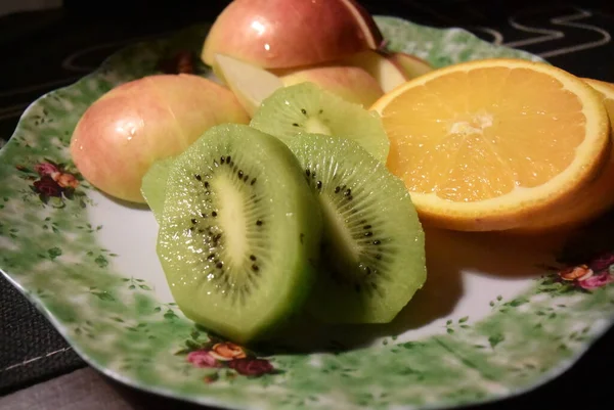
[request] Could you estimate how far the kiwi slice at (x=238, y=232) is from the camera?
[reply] Approximately 0.242 m.
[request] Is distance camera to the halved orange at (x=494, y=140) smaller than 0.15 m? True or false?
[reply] false
